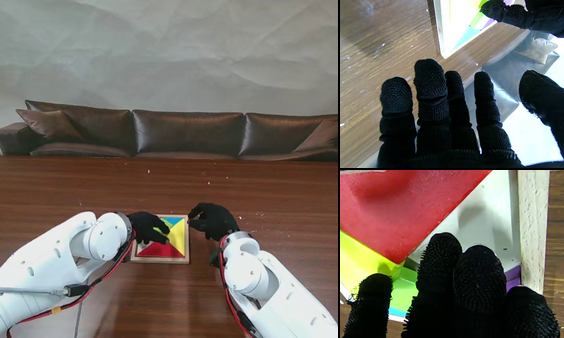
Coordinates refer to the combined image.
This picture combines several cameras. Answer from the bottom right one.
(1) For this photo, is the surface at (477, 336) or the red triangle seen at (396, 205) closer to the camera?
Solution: the surface at (477, 336)
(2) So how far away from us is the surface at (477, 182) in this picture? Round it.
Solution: 10 cm
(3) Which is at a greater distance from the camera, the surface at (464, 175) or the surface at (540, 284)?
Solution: the surface at (540, 284)
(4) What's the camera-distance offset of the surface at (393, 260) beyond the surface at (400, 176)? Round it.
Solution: 5 cm
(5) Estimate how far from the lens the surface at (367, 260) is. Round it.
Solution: 16 cm
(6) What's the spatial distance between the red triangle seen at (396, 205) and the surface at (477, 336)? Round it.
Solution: 7 cm
